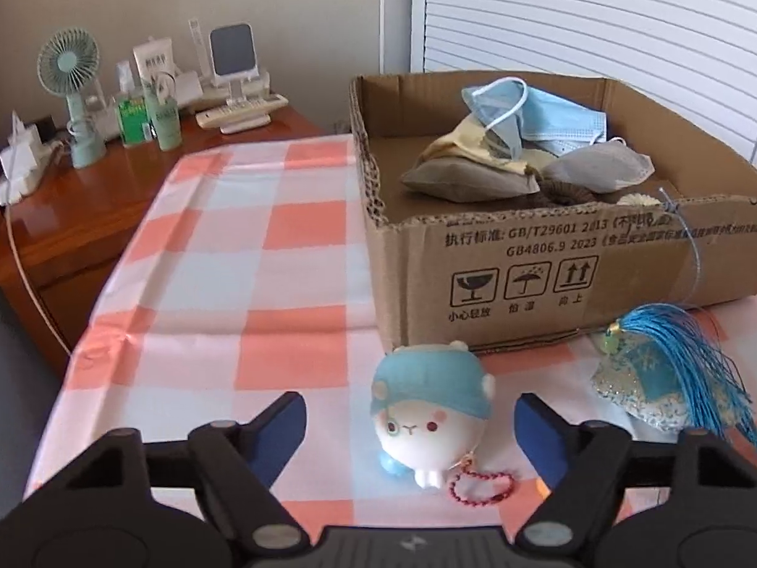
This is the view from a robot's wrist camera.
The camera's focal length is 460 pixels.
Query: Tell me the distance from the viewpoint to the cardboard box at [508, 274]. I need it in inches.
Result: 7.5
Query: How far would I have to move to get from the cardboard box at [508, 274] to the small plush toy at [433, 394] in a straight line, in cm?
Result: 6.4
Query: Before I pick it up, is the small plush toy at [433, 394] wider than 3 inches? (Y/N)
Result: N.
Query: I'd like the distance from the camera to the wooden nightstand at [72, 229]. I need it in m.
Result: 0.414
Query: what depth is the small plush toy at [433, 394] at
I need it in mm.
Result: 155
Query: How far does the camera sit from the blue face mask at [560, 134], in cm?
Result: 36.3
